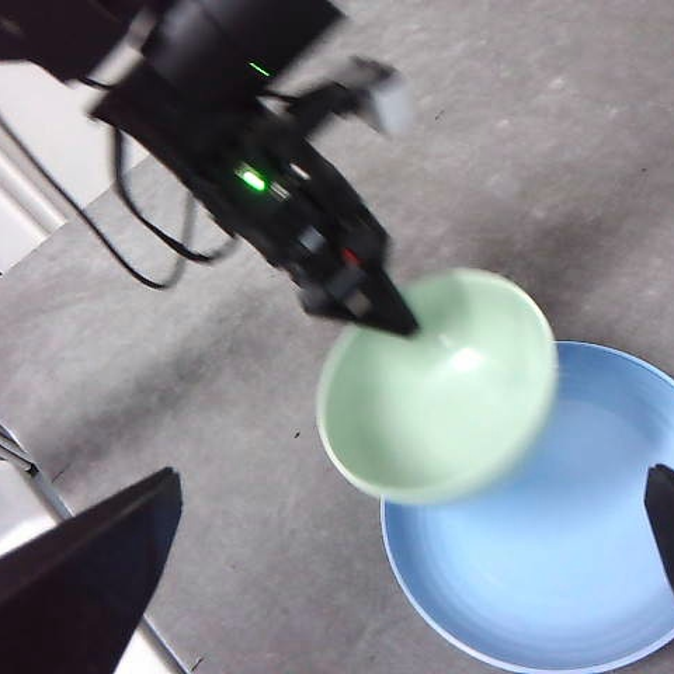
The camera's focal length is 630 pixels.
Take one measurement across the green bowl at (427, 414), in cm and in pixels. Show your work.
Physical span ≈ 13.7 cm
Edge pixels: (333, 463), (545, 320)
Span in the image = √((545 − 333)² + (463 − 320)²) = 256 px
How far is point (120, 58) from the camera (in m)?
0.30
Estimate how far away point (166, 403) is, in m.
0.53
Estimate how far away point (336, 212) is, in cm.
32.0
